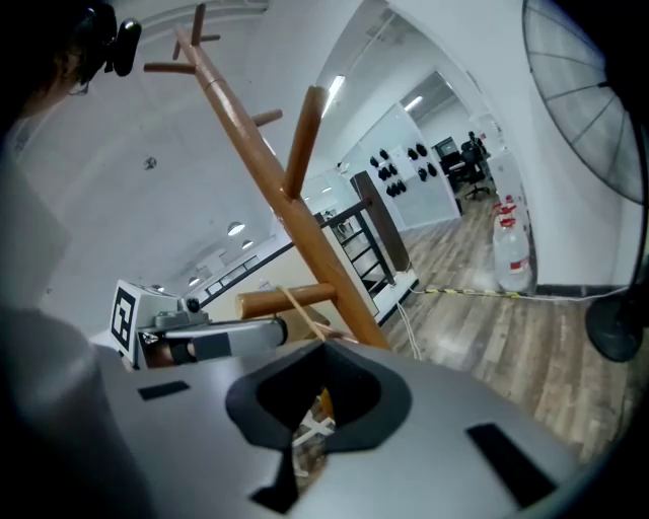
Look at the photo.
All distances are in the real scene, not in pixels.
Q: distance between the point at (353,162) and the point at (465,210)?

9.2 feet

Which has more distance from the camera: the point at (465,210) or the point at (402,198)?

The point at (402,198)

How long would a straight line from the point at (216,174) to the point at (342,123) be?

10.2 feet

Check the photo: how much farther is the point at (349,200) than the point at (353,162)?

2.2 feet

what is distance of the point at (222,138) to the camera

7.0 feet

